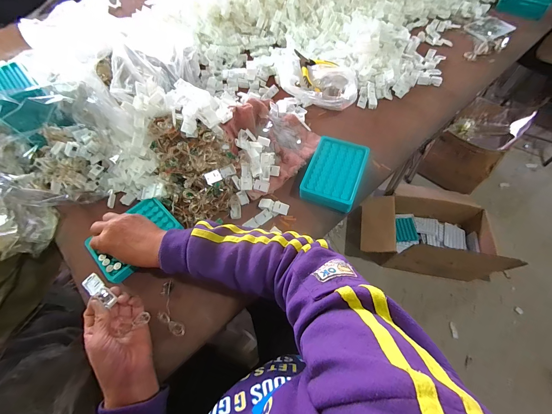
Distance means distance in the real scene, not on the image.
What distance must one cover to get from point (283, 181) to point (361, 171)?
144 mm

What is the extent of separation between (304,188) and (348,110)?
0.276m

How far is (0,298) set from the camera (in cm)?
45.1

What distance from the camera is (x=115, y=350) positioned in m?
0.315

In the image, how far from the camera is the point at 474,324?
1.040 m

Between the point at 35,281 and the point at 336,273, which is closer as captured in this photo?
the point at 336,273

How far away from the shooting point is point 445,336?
1031 millimetres

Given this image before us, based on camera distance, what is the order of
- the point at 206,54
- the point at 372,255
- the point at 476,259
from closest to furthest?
1. the point at 206,54
2. the point at 476,259
3. the point at 372,255

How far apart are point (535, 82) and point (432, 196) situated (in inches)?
41.24

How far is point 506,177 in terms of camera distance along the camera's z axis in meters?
1.376

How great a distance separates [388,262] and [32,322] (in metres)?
1.222

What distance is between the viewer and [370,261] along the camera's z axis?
3.781 ft

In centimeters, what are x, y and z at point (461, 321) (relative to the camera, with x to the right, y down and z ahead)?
(75.5, 46.5, 104.9)

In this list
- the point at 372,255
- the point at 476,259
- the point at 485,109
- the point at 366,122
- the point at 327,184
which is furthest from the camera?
the point at 485,109

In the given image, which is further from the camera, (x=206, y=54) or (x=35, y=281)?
(x=206, y=54)

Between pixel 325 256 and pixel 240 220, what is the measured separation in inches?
8.44

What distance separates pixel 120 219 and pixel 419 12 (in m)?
1.043

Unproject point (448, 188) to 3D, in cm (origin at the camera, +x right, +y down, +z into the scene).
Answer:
(83.0, -8.9, 124.0)

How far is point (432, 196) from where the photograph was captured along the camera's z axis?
45.65 inches

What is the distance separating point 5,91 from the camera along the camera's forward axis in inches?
22.15

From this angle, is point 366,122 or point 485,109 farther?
point 485,109

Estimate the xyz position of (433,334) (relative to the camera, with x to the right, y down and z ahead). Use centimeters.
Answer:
(63.3, 51.5, 103.9)

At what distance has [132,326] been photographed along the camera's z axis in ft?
1.134
